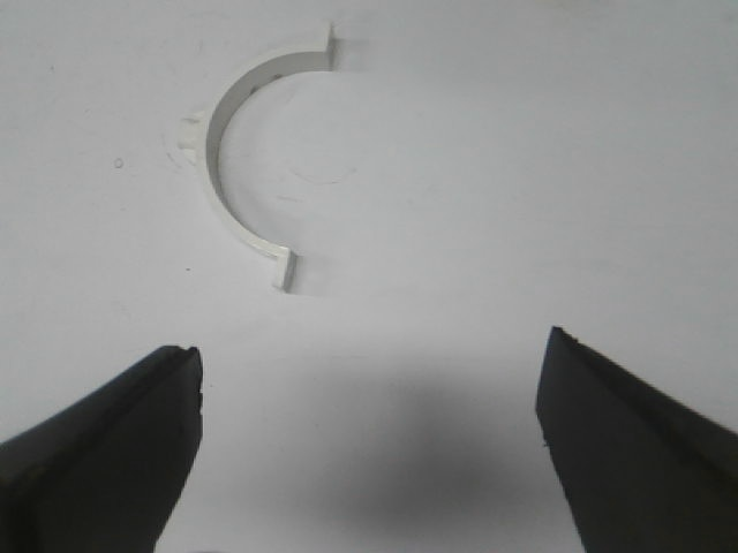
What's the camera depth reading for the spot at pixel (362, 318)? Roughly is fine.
0.30m.
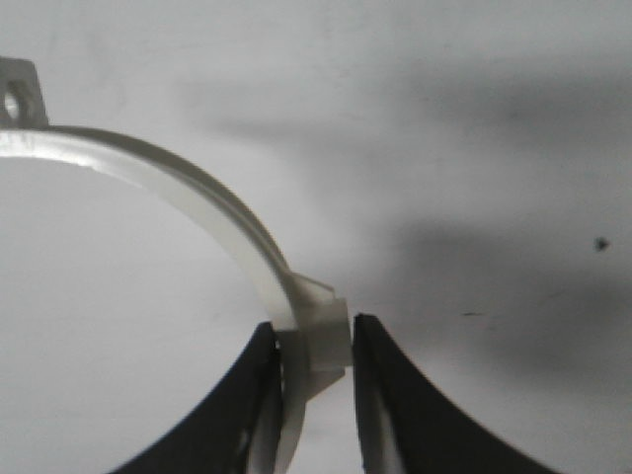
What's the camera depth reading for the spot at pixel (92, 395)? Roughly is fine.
0.23m.
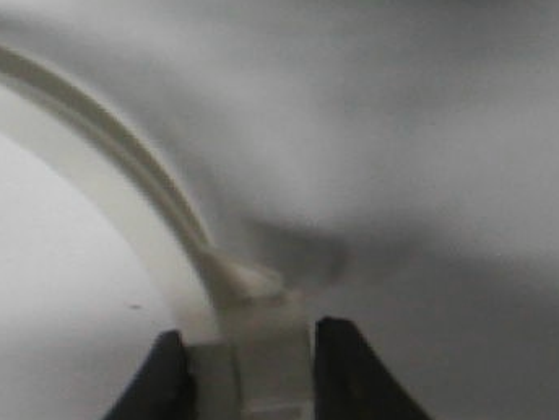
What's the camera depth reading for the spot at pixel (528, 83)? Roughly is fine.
0.13m.
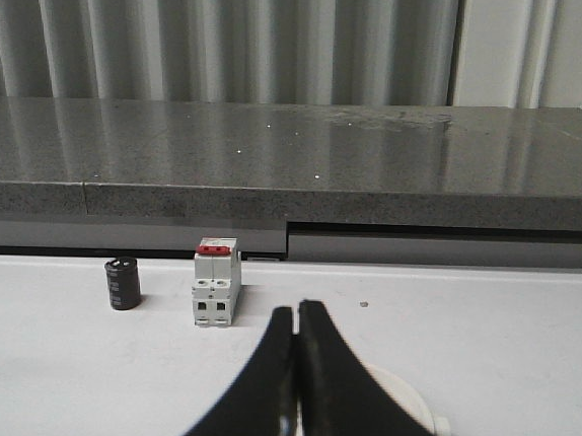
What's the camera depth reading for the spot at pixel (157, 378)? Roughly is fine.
0.41m.
